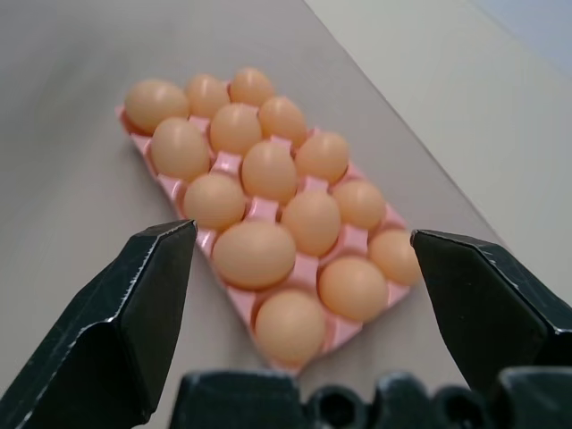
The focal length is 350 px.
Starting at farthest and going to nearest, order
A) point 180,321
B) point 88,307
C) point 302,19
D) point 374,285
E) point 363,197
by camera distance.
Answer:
point 302,19 > point 363,197 > point 374,285 > point 180,321 > point 88,307

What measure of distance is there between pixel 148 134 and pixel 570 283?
36.1cm

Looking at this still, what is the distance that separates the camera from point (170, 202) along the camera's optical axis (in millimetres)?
265

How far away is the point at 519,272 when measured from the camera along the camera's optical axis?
6.7 cm

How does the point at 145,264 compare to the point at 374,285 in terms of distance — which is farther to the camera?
the point at 374,285

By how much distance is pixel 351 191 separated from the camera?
24.6 cm

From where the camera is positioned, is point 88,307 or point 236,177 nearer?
point 88,307

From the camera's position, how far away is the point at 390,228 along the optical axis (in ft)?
0.826

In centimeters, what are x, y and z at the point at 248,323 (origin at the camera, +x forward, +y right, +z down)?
(19.1, -1.7, 5.9)

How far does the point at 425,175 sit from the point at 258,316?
0.751 ft

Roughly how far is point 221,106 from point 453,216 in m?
0.222

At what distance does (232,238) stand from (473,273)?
5.74 inches

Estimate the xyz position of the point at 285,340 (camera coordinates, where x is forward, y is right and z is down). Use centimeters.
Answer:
(17.9, 0.2, 6.4)

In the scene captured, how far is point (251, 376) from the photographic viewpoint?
0.050 m

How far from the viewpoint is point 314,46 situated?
1.477 feet

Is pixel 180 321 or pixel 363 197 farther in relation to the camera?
pixel 363 197

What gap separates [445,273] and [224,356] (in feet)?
0.513

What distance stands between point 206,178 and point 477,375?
0.184 metres

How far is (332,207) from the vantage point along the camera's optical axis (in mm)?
229

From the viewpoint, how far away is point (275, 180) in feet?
0.782

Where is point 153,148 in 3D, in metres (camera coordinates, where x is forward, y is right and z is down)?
(0.244, -0.088, -0.045)

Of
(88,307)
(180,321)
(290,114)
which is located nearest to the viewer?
(88,307)

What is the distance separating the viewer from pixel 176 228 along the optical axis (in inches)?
3.42
